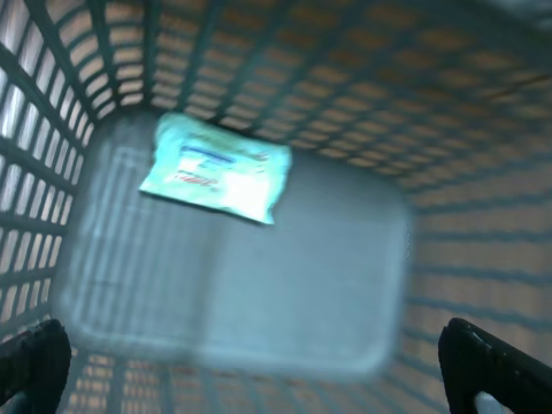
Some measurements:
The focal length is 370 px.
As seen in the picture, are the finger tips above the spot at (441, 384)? yes
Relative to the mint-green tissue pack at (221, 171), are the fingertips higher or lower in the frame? lower
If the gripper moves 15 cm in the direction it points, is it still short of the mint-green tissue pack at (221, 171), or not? yes
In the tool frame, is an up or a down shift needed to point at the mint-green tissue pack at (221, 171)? down
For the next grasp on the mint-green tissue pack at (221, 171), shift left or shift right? left
